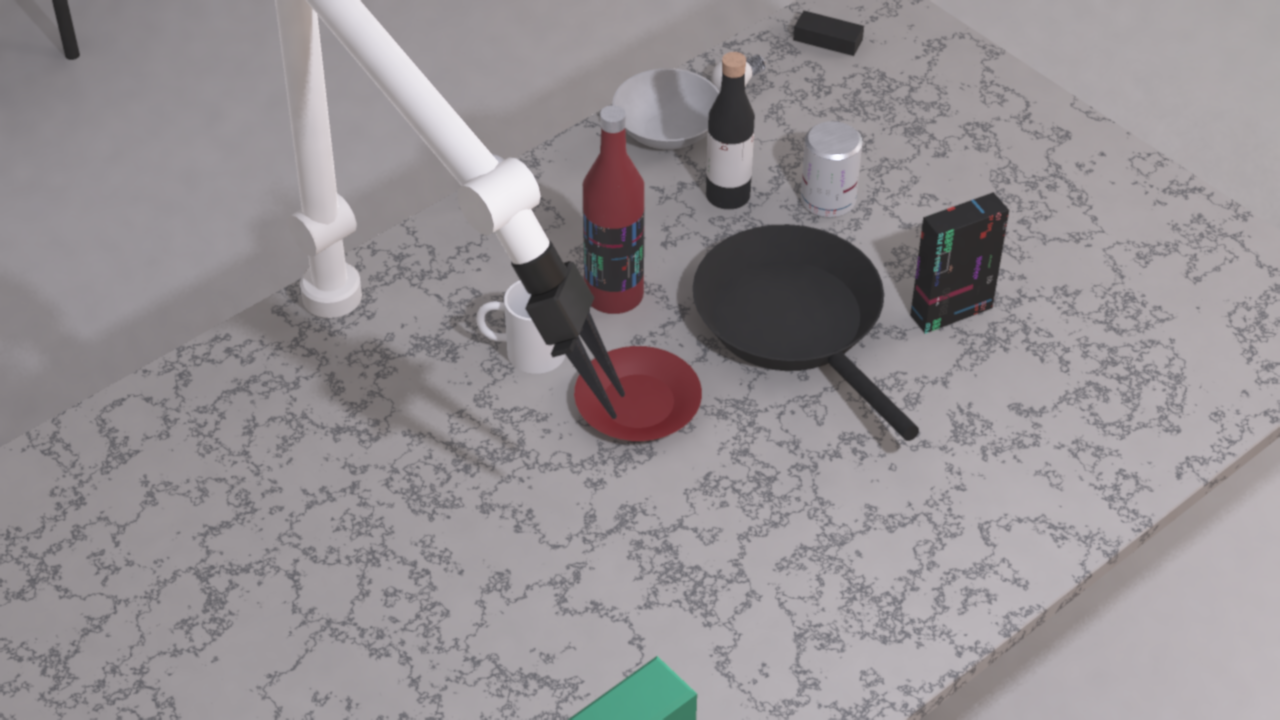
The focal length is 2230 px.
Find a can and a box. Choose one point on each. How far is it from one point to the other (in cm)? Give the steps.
Can: pixel (831, 169), depth ≈ 287.3 cm
Box: pixel (828, 33), depth ≈ 315.8 cm
Gap in the image plane ≈ 21.8 cm
Depth gap = 315.8 − 287.3 = 28.5 cm
Distance = √(gap in the image plane² + depth gap²) = √(21.8² + 28.5²) = 35.9 cm
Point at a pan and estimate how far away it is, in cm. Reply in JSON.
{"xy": [795, 304], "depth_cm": 282.6}
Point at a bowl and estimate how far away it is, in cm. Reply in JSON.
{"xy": [666, 107], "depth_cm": 308.1}
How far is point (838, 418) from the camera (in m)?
2.701
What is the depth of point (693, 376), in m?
2.722
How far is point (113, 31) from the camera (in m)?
4.270
